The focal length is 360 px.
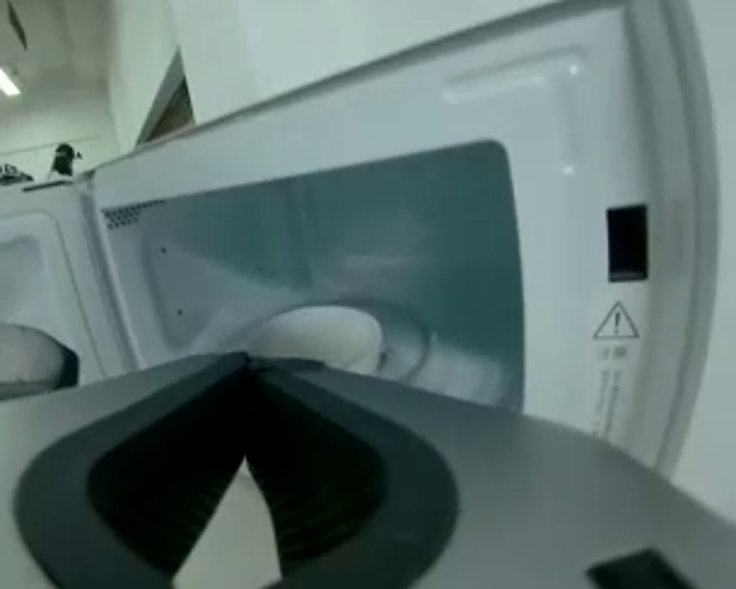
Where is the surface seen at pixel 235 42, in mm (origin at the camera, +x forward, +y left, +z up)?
(398, 169, 346)

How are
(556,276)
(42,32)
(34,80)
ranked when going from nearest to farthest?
(556,276) → (42,32) → (34,80)

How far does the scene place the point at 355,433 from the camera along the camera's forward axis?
79 millimetres

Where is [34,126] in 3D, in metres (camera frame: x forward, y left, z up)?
(2.730, 3.810, 1.738)

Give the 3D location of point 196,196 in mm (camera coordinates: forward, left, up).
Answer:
(314, 162, 89)

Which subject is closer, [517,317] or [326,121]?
[326,121]

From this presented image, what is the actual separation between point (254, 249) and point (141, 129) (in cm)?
201.1

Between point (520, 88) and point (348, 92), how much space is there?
0.054m

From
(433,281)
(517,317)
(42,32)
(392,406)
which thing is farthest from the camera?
(42,32)

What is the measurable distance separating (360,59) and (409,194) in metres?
0.257

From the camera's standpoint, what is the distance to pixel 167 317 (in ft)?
1.024

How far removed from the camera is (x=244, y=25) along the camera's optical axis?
369mm

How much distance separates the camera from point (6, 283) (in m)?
0.184

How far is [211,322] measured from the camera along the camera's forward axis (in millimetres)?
364

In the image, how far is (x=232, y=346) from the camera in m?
0.370

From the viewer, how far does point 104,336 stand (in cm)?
25.2

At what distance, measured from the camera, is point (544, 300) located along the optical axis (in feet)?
0.393

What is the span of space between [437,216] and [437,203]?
0.042ft

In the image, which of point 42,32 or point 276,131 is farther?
point 42,32

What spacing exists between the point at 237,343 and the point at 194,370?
0.966 feet

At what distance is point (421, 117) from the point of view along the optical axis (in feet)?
0.352

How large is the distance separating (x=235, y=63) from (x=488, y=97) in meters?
0.475

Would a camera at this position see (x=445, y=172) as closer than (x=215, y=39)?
Yes
